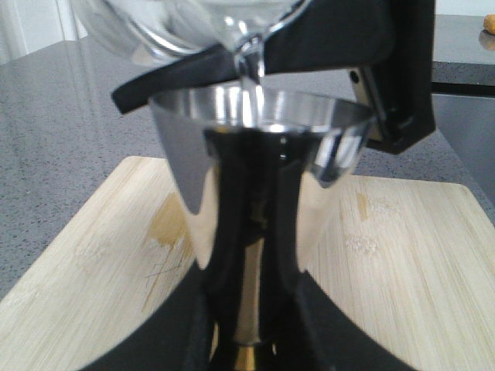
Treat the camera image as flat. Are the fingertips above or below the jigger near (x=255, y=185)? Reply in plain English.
The fingertips appear below the jigger near (x=255, y=185) in the camera image.
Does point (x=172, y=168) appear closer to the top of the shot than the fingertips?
Yes.
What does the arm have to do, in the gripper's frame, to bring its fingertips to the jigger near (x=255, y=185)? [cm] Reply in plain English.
The jigger near (x=255, y=185) is 0.1 centimeters right, 4.8 centimeters up and 4.1 centimeters back.
